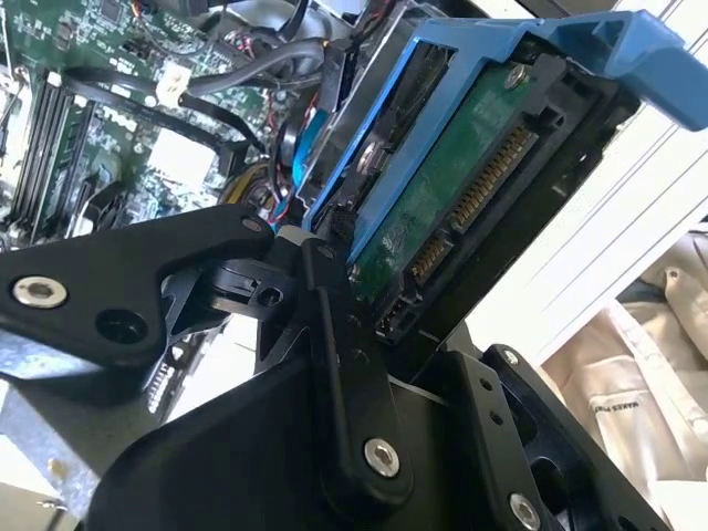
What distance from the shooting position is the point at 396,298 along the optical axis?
0.103 metres

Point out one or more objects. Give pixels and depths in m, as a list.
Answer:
- disk [443, 188]: 0.104 m

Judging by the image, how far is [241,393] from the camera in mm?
71

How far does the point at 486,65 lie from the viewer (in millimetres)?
106

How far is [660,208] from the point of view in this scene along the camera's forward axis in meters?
0.413

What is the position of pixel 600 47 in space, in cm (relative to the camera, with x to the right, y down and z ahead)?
(4.7, -4.2, 8.3)

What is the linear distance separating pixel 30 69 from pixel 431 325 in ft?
1.246

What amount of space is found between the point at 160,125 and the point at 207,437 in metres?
0.178

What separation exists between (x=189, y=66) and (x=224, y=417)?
331mm

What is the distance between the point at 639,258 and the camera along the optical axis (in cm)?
44.3

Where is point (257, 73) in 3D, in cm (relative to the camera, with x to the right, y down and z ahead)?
(-3.6, -7.2, 16.5)

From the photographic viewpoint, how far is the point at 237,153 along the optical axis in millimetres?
183

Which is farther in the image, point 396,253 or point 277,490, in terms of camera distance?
point 396,253

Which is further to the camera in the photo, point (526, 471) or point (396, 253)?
point (396, 253)

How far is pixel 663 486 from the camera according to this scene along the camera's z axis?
1.633 ft

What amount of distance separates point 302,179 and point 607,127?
0.639ft

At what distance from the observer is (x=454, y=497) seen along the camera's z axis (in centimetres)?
7.3

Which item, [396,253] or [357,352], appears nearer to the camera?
[357,352]
